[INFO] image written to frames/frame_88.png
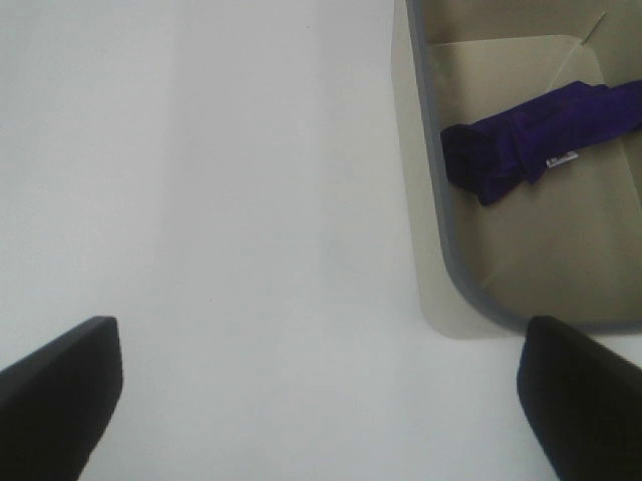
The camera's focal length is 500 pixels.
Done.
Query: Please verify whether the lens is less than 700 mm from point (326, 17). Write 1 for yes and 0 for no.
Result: 1
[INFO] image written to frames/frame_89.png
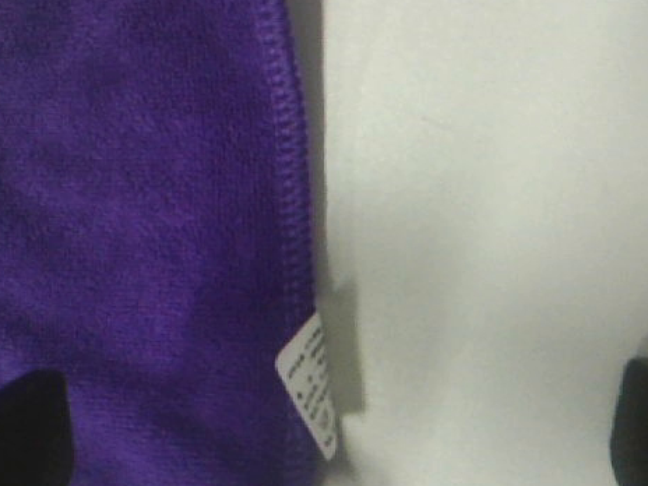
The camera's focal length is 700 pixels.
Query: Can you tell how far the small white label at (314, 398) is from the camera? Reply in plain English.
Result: From where the picture was taken, the small white label at (314, 398) is about 125 mm away.
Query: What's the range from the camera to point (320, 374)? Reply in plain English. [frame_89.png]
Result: Point (320, 374) is at a depth of 126 mm.
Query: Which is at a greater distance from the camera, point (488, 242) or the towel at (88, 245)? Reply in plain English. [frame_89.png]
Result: Comparing point (488, 242) with the towel at (88, 245), the object at greater depth is the towel at (88, 245).
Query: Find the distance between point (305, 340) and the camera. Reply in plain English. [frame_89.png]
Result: The photo places point (305, 340) at a depth of 122 mm.
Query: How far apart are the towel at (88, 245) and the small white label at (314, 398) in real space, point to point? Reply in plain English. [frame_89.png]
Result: A straight line from the towel at (88, 245) to the small white label at (314, 398) would be 55 mm long.
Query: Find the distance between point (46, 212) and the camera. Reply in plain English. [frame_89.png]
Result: The distance between the lens and point (46, 212) is 143 mm.
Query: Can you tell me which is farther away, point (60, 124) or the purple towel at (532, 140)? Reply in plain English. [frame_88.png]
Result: Between point (60, 124) and the purple towel at (532, 140), the more distant from the lens is point (60, 124).
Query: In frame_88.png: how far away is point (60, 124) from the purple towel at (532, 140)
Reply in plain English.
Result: A string stretched from the purple towel at (532, 140) to point (60, 124) would measure 450 mm.
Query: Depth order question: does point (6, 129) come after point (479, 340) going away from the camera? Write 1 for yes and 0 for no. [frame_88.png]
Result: 1
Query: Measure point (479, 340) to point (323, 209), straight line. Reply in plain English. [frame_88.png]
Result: The direct distance between point (479, 340) and point (323, 209) works out to 184 mm.
